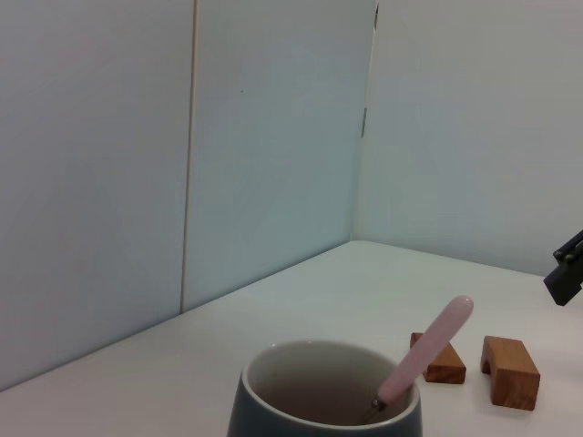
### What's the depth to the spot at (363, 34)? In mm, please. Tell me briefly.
About 758 millimetres.

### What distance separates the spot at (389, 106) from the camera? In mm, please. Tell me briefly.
Around 805 millimetres.

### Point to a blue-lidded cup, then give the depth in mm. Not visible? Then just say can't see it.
can't see it

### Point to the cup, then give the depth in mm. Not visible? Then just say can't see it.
(323, 401), 271 millimetres

